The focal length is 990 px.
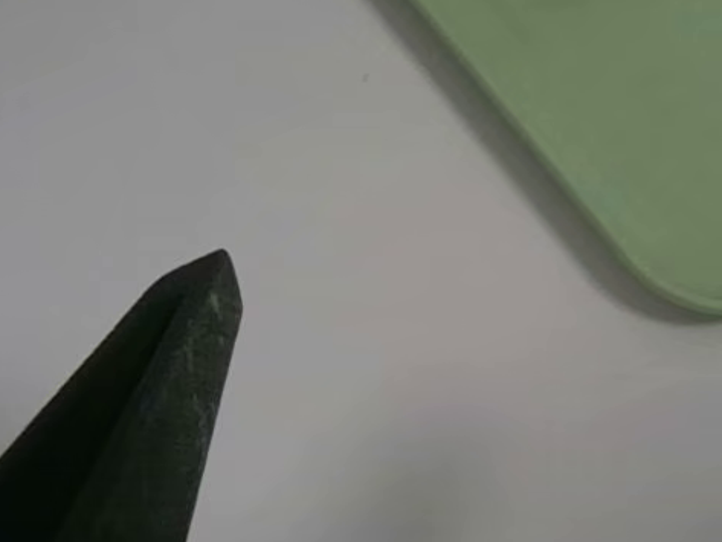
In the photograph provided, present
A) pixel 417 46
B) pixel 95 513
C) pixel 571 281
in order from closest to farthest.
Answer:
pixel 95 513, pixel 571 281, pixel 417 46

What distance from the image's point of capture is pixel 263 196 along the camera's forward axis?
273 mm

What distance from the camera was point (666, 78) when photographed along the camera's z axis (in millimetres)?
264

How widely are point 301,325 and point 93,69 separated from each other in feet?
0.306

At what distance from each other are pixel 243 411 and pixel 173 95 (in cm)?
9.0

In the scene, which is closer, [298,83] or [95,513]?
[95,513]

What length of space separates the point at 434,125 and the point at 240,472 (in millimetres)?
105

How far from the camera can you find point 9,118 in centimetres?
28.8

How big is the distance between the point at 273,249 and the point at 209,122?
0.133 ft

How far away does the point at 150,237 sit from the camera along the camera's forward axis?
0.900ft

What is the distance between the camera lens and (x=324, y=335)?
261mm

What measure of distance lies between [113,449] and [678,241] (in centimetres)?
19.4

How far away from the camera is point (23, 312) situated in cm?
27.4

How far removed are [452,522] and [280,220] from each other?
9.2 cm

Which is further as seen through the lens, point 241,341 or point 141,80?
point 141,80

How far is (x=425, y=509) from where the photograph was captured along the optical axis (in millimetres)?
247

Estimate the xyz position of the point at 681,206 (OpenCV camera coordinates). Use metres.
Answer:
(0.086, -0.017, 0.255)

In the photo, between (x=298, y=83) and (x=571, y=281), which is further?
(x=298, y=83)

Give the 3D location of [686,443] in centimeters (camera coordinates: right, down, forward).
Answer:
(8.3, 4.4, 24.1)

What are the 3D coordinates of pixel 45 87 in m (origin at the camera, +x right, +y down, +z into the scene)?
(-0.084, -0.049, 0.289)

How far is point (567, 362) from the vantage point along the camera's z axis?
251 mm

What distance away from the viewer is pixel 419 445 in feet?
0.823

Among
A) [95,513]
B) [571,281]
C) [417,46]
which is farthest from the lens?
[417,46]
